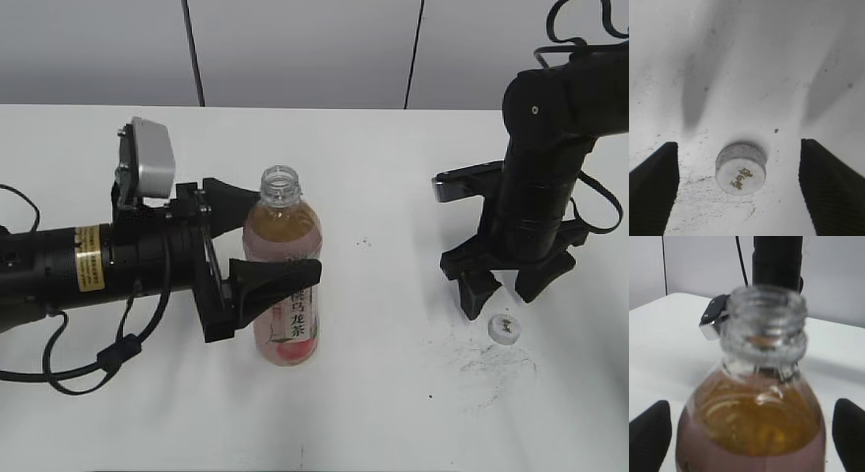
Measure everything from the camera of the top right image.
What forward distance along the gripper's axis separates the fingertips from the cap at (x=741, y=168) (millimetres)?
Still 7 millimetres.
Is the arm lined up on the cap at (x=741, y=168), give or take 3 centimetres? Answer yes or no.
Yes
